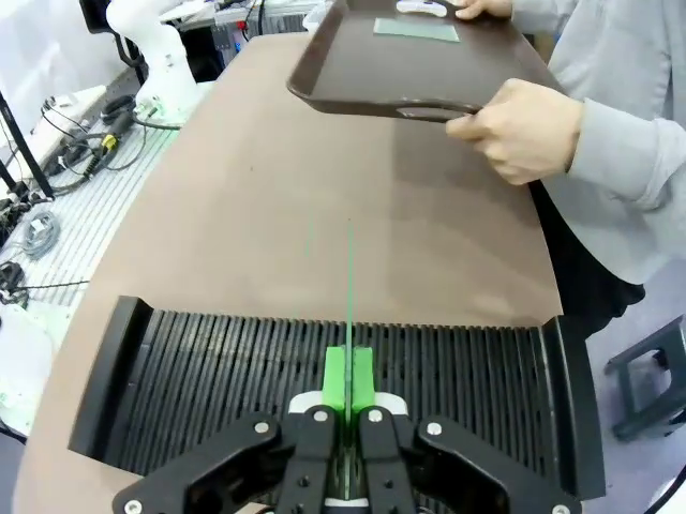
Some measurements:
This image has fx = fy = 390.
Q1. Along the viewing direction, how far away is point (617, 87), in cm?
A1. Approximately 31 cm.

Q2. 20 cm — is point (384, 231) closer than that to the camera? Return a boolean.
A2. False

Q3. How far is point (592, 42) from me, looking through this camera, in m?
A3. Approximately 0.34 m.

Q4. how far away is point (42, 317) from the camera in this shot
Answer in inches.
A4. Approximately 22 in.

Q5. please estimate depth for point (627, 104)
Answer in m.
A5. Approximately 0.31 m.

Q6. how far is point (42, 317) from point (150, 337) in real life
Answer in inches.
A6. Approximately 16 in.

